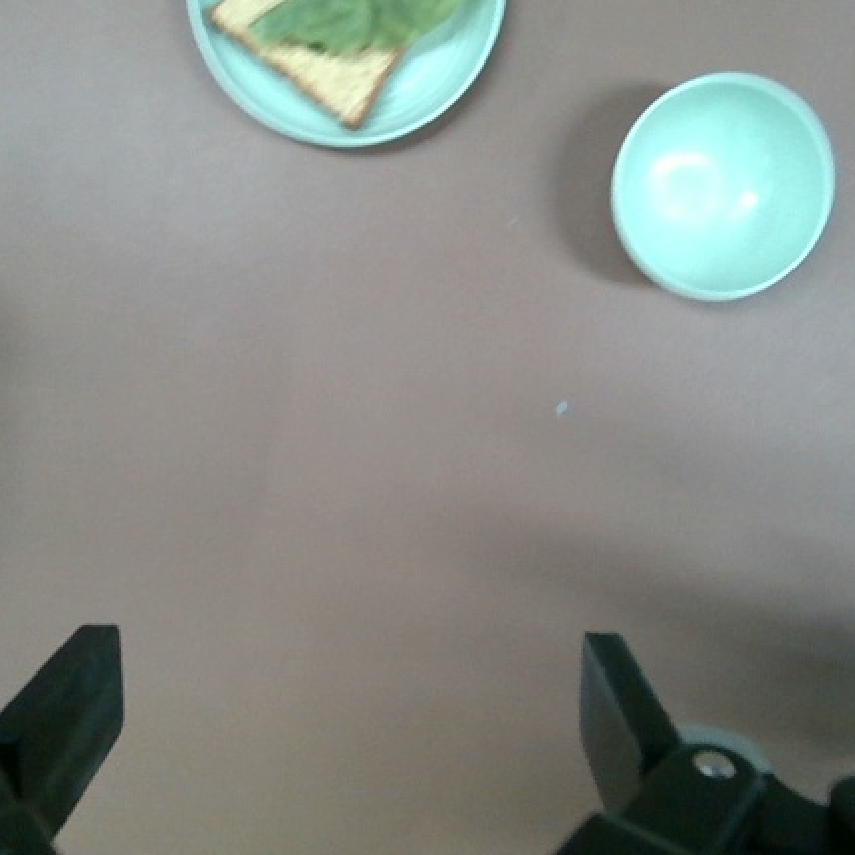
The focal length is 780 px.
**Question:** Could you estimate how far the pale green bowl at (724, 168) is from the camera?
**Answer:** 0.512 metres

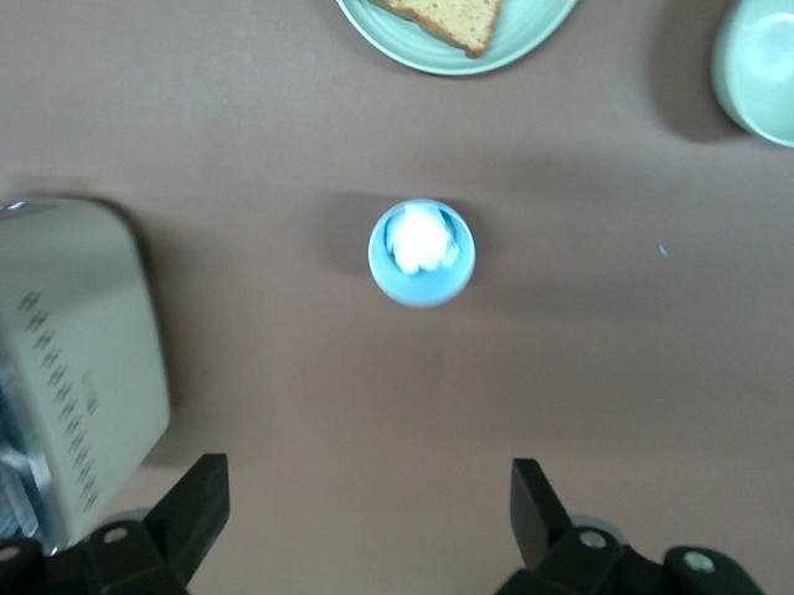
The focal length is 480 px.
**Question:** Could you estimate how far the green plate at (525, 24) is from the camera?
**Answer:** 0.357 metres

